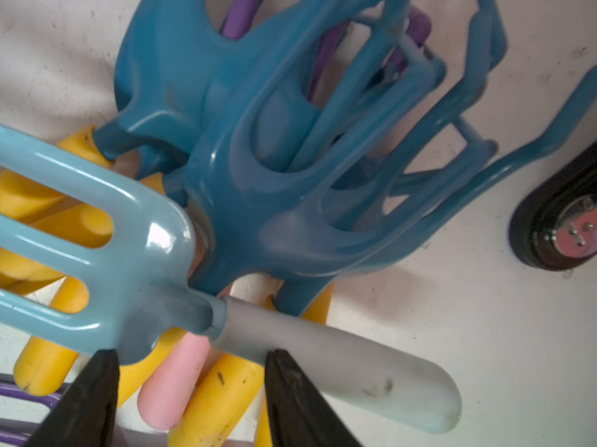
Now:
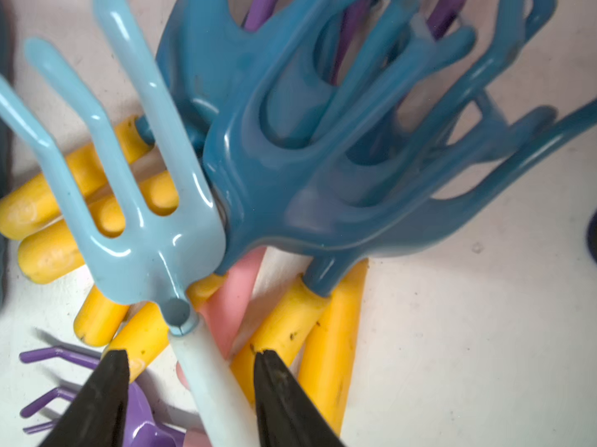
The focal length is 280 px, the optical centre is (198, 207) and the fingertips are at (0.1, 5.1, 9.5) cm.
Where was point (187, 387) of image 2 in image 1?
[145, 414]
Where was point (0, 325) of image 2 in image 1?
out of view
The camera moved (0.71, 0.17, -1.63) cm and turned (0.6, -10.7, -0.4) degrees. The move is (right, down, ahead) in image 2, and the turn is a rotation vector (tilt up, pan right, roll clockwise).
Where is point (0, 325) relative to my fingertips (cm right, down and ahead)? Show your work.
Match in image 1: out of view, so can't triangulate
Depth by eye ≈ 20.1 cm
Right of the camera ≈ -14.2 cm
Down from the camera ≈ 7.9 cm
From the fingertips = (right, down, depth) - fingertips = (-14.2, 7.9, 20.1) - (0.1, 5.1, 9.5) = (-14.3, 2.8, 10.6) cm
Between the fingers? no
